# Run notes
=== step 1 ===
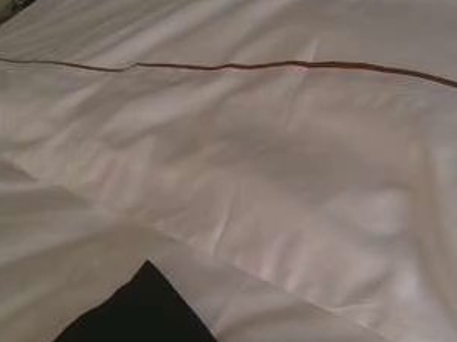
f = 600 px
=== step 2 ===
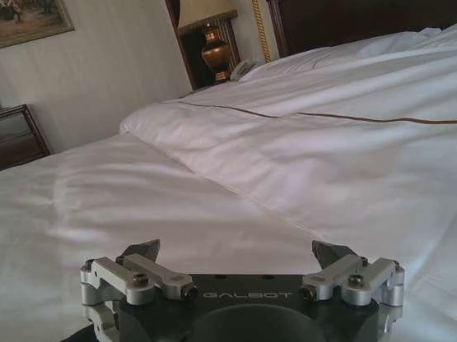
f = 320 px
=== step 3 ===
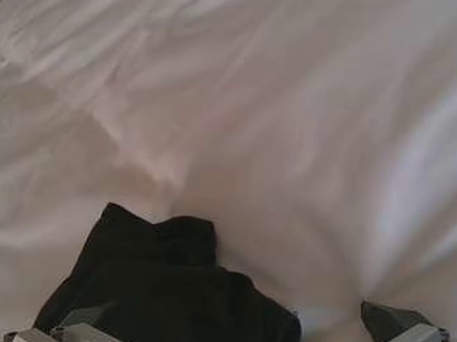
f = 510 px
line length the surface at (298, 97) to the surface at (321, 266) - 98 mm
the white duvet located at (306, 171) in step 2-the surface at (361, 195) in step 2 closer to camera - the surface at (361, 195) in step 2
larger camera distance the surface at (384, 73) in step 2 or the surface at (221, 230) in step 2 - the surface at (384, 73) in step 2
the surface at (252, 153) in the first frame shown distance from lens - 491 mm
